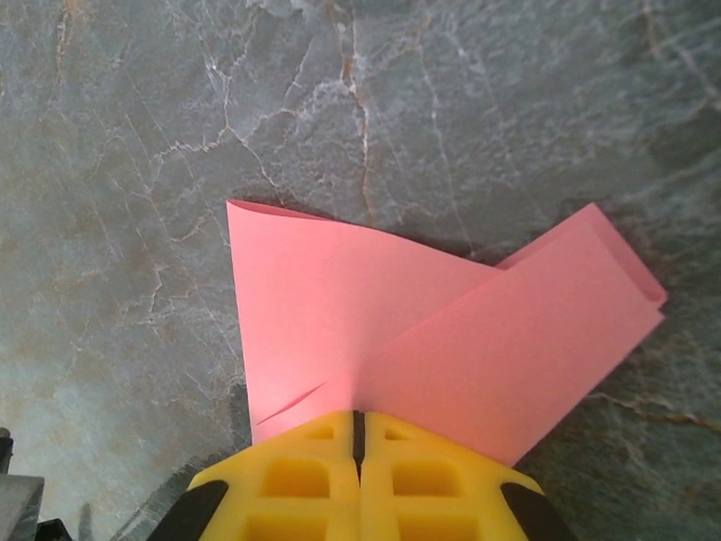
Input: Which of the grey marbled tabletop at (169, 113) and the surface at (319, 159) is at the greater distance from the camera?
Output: The grey marbled tabletop at (169, 113) is further.
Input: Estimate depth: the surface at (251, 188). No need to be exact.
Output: It's 90 millimeters away.
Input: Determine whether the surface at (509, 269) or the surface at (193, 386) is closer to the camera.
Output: The nearer one is the surface at (509, 269).
